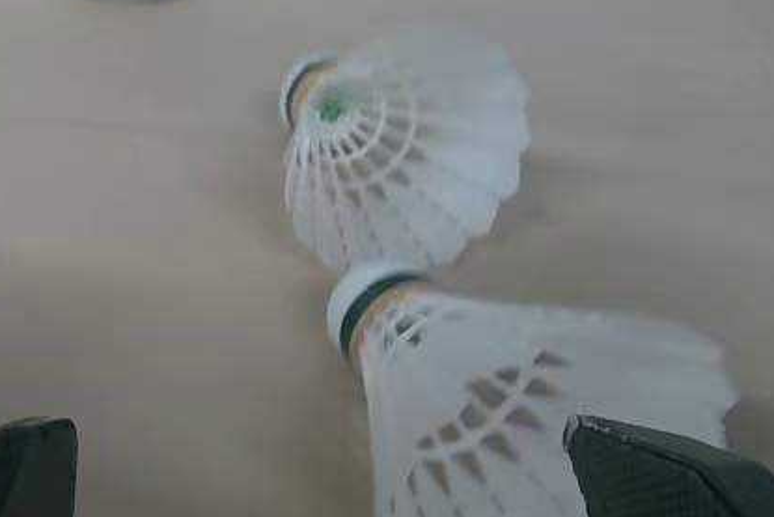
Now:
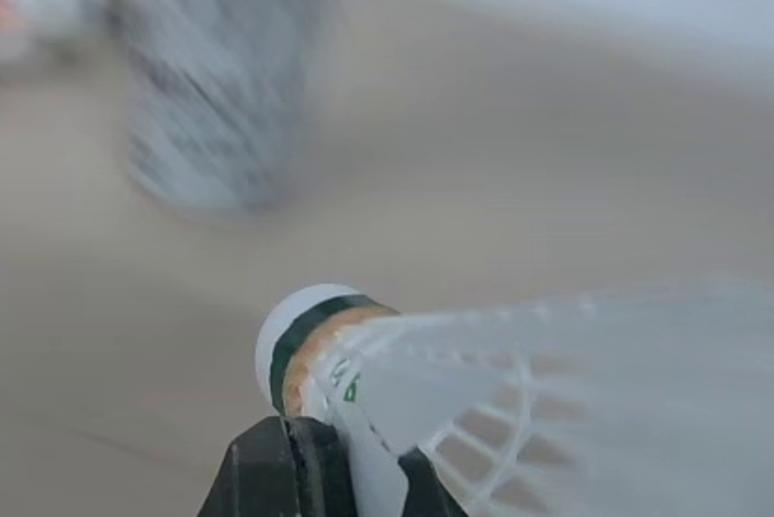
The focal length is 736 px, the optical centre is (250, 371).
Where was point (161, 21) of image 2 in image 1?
out of view
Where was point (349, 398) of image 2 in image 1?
moved
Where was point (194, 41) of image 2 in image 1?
out of view
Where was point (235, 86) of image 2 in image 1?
out of view
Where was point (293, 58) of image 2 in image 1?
out of view
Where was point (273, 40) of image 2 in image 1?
out of view
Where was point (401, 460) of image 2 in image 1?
on the gripper
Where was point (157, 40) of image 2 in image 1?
out of view
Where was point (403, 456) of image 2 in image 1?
on the gripper
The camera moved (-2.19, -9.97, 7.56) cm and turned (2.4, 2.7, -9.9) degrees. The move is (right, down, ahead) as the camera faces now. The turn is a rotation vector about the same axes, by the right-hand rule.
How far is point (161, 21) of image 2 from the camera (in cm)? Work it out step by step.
Same point in image 1: out of view, so can't triangulate
Estimated depth ~ 19.7 cm
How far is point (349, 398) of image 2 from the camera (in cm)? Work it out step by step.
Same point in image 1: it moved, so can't triangulate
Estimated depth ~ 8.8 cm
